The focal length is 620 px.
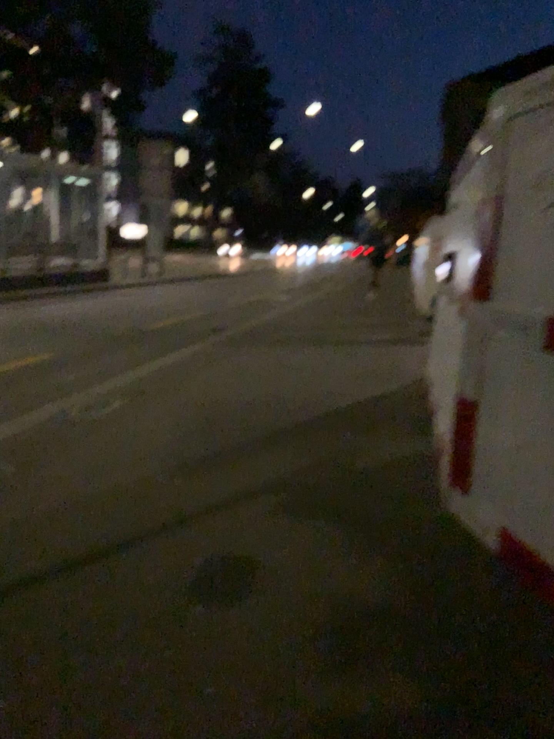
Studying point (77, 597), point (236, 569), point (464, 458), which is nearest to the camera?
point (77, 597)

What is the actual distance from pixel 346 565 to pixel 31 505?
1.61 meters

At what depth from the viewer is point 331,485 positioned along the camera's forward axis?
361 centimetres

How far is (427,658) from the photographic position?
6.86ft

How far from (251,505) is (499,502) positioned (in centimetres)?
123

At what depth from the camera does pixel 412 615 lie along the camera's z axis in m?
2.34

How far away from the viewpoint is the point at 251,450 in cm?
413

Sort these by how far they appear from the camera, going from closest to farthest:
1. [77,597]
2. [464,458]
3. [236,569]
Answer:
[77,597], [236,569], [464,458]

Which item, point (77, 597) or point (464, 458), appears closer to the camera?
point (77, 597)

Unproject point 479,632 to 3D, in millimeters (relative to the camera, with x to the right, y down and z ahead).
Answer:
(733, 977, 2238)

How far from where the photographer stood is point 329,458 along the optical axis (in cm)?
404

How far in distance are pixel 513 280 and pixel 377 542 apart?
4.49ft

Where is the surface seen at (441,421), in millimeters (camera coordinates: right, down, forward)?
(1170, 424, 4383)

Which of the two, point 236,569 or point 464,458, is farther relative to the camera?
point 464,458

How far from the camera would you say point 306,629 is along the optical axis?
7.29 feet

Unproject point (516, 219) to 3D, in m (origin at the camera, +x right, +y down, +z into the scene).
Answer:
(1.10, -0.65, 2.85)

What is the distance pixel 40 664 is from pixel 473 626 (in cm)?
150

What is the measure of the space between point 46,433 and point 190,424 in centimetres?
102

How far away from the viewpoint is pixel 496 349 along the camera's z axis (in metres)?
2.94

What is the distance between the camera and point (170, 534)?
2.89m

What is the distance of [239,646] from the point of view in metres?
2.11

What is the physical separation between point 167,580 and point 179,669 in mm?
530
